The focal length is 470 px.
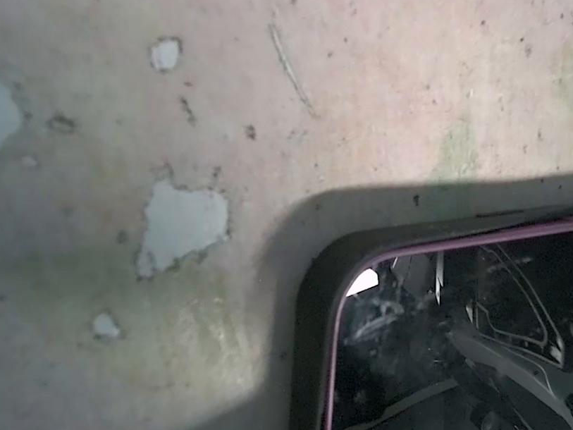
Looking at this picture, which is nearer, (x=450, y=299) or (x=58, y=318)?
(x=58, y=318)

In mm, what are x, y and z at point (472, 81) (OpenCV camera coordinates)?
(44, -29, 107)

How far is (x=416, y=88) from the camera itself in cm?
9.9

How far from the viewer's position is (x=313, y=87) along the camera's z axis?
8.8 centimetres

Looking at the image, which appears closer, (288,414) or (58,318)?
(58,318)

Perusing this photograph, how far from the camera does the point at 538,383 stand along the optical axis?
0.374 ft

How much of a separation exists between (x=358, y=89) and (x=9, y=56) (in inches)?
2.18

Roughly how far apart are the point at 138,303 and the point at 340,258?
36mm

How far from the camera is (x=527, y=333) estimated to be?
11.0cm

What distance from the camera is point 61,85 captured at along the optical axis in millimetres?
70

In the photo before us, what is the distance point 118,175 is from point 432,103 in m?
0.07

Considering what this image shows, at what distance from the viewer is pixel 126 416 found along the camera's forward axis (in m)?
0.09

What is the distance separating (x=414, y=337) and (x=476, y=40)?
2.55 inches

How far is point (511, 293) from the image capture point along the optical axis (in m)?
0.11

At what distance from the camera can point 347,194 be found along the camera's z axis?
0.10 metres

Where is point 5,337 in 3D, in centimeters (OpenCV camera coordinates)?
(-3.9, 1.6, 7.4)

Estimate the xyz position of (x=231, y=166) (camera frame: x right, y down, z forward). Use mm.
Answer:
(-9, -7, 84)

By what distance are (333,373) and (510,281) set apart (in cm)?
4.8

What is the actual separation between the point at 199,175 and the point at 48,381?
0.04m

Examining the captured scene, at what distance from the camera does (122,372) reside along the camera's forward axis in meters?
0.08

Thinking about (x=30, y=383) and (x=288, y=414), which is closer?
(x=30, y=383)
